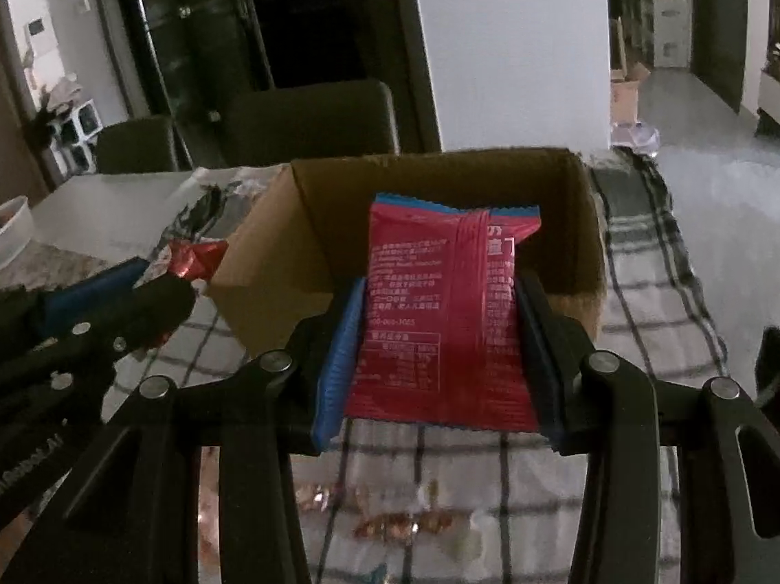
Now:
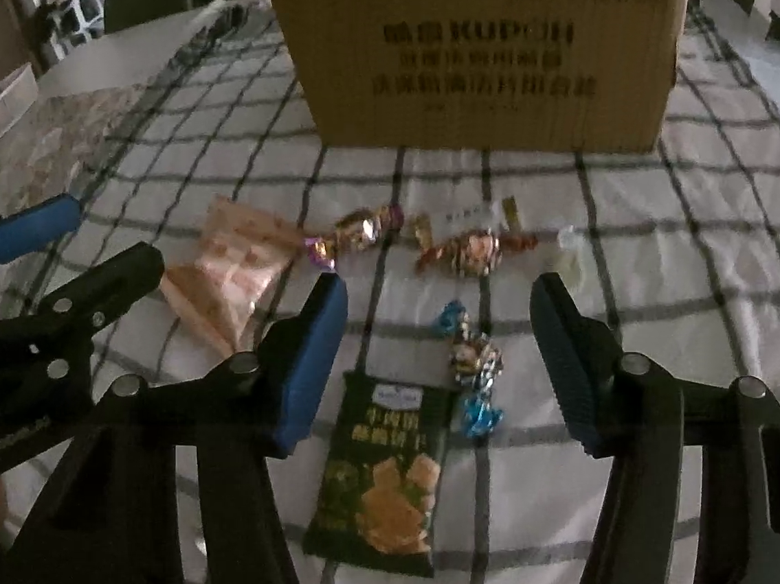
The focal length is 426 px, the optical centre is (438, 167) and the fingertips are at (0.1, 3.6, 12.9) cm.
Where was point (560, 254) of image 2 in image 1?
[468, 534]
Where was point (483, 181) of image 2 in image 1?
[416, 459]
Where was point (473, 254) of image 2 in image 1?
[396, 536]
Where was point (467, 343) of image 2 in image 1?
out of view
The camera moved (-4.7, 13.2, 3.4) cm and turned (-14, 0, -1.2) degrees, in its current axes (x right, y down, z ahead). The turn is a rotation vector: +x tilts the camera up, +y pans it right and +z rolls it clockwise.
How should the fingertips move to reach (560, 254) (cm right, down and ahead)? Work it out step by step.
Match in image 1: (468, 534)
Lens distortion: too large to triangulate
Depth: about 20.3 cm
Right of the camera: about 6.1 cm
Down from the camera: about 4.3 cm
Offset = (right, down, depth) - fingertips = (6.1, 4.3, 20.3) - (0.1, 3.6, 12.9) = (6.0, 0.7, 7.4) cm
Between the fingers? no
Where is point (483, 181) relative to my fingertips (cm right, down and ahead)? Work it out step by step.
Match in image 1: (416, 459)
Lens distortion: too large to triangulate
Depth: about 26.0 cm
Right of the camera = (x - centre x) * depth / focal length = (483 - 438) * 26.0 / 426 = 2.7 cm
Down from the camera = (y - centre y) * depth / focal length = (181 - 167) * 26.0 / 426 = 0.9 cm
Offset = (right, down, depth) - fingertips = (2.7, 0.9, 26.0) - (0.1, 3.6, 12.9) = (2.6, -2.7, 13.1) cm
Between the fingers? no
